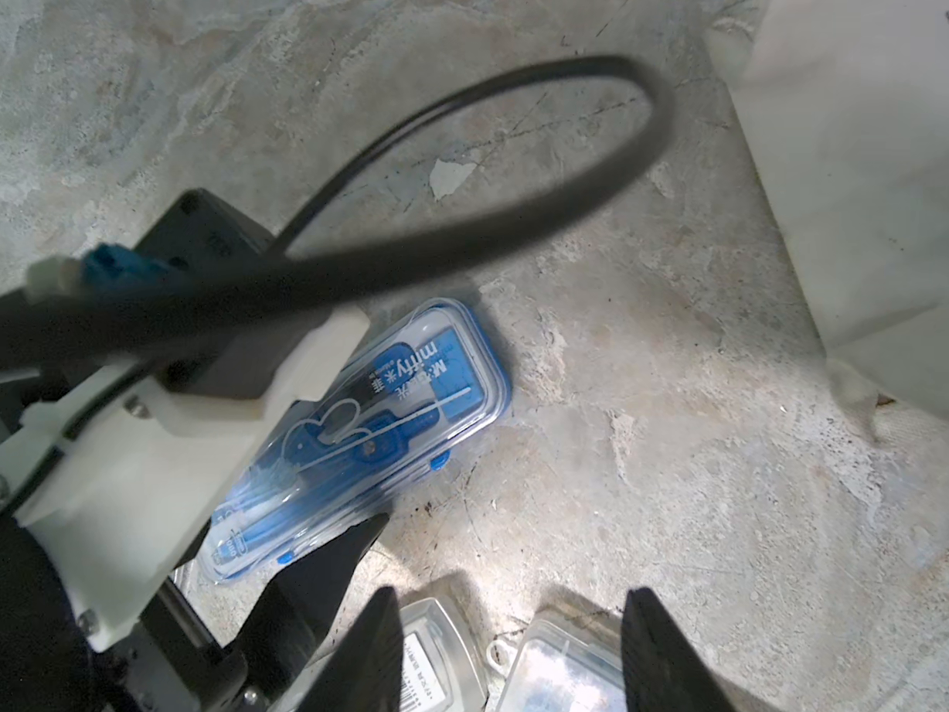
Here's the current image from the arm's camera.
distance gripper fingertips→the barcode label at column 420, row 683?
14.3 cm
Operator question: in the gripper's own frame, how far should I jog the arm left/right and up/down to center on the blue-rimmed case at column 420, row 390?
left by 3.4 cm; down by 3.1 cm
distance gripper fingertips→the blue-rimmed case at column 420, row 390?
12.5 cm
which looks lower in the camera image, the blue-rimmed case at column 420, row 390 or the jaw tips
the jaw tips
